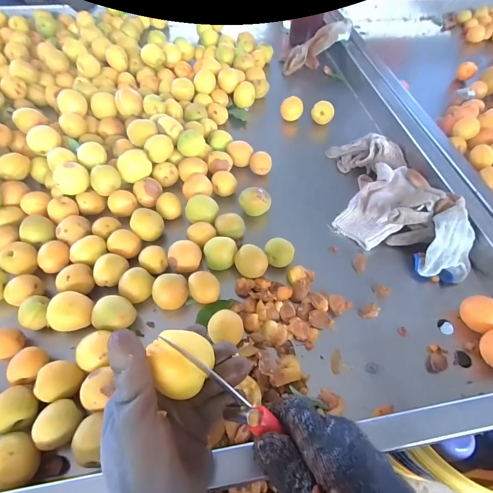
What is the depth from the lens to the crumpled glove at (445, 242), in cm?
41.3
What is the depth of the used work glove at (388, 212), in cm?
44.7
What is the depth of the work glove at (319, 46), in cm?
71.5
